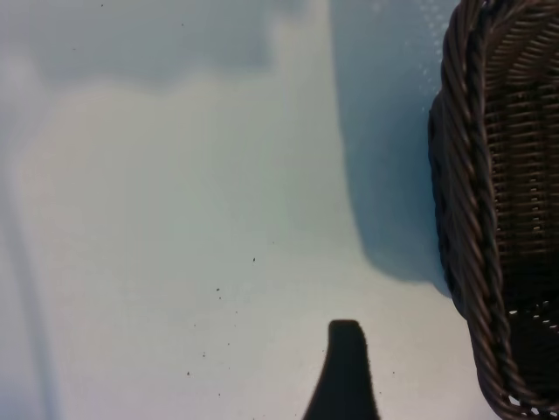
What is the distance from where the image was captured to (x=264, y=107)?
274 mm

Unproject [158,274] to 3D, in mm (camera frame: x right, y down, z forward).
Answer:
(-75, 45, 269)

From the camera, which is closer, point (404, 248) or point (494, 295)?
point (494, 295)

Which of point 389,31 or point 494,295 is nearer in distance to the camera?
point 494,295

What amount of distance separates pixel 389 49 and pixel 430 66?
0.028 m

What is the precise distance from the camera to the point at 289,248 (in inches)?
11.03

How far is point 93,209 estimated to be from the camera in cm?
26.3

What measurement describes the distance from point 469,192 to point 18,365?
26.0cm

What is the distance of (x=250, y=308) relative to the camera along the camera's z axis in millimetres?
278

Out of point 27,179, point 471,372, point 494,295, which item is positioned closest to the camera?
point 494,295

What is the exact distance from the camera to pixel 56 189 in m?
0.260

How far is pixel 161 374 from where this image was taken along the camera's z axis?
27.2 centimetres

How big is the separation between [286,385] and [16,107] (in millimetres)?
227

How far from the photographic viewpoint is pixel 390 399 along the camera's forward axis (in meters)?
0.293

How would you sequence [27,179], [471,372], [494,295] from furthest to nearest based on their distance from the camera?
[471,372]
[27,179]
[494,295]

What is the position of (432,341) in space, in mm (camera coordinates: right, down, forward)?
(96, 93, 296)

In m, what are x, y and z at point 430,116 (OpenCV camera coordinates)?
(0.091, -0.051, 0.286)

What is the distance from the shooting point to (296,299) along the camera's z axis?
0.282 m

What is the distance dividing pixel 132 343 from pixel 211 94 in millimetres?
154

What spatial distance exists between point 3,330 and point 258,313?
14.5 cm

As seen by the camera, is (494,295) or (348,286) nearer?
(494,295)

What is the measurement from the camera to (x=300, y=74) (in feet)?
0.908

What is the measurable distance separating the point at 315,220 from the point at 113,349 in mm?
143
